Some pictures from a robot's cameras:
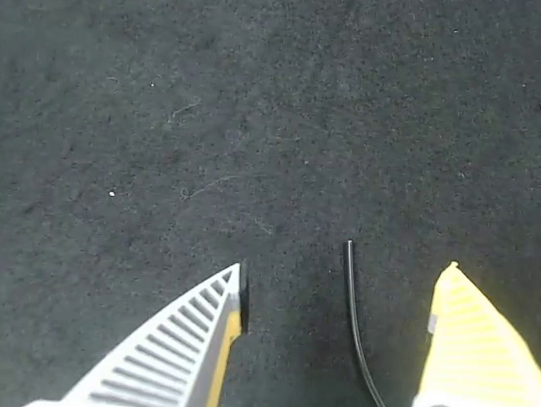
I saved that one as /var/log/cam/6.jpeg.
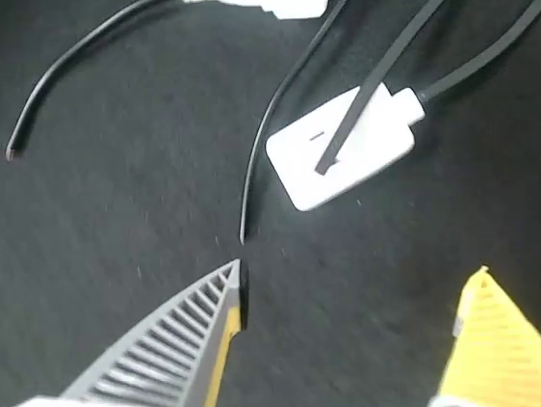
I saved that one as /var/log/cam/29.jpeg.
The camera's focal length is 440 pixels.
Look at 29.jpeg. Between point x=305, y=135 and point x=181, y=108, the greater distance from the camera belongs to point x=181, y=108.
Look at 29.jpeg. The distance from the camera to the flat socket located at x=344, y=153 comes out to 15.6 cm.
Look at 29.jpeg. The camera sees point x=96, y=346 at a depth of 20.7 cm.
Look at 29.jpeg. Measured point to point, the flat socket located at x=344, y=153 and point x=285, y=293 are 6.5 cm apart.
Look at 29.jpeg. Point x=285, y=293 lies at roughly 18.3 cm from the camera.
